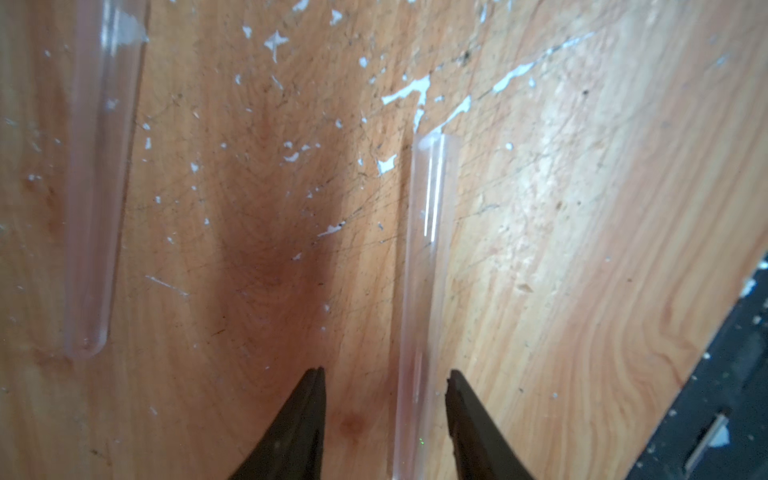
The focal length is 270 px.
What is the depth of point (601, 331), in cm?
9.9
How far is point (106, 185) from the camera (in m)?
0.112
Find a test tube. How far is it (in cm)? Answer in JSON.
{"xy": [436, 149], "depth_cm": 9.1}
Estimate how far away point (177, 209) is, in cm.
11.1
